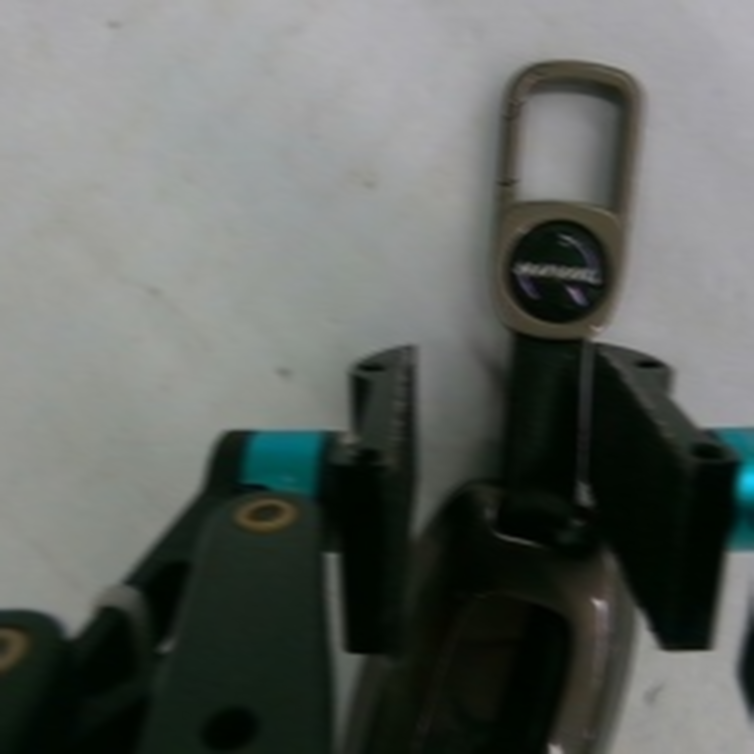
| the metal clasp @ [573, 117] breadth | 2 cm. |
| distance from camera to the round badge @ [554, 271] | 9 cm. |
